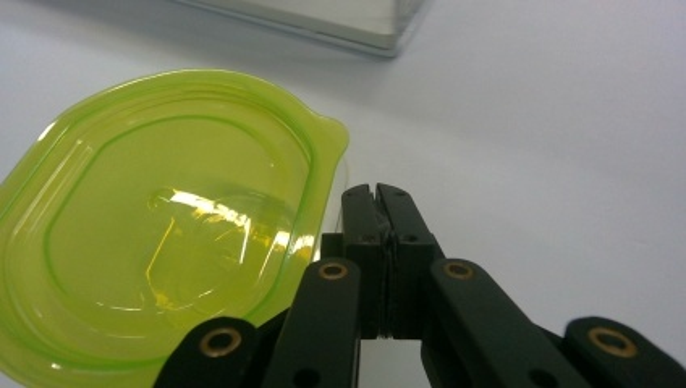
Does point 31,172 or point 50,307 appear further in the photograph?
point 31,172

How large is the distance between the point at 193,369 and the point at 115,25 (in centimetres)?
28.6

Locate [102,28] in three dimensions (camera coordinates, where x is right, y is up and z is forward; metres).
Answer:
(-0.172, 0.119, 0.250)

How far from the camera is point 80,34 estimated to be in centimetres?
24.9

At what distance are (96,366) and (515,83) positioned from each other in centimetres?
23.3

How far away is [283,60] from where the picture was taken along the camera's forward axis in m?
0.22

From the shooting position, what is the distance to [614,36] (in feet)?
0.70

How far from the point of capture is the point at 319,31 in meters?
0.22

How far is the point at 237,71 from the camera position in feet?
0.72

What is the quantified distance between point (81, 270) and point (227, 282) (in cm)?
7.0

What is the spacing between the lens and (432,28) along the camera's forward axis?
227mm

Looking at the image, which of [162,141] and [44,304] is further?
[162,141]

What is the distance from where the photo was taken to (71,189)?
179 millimetres

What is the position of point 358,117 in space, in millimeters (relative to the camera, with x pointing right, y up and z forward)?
(9, 43, 196)

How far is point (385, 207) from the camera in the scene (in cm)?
9.6

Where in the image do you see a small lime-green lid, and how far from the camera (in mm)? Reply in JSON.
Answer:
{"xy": [160, 259], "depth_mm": 161}

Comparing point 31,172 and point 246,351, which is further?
point 31,172

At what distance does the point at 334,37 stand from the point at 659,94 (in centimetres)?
18.5
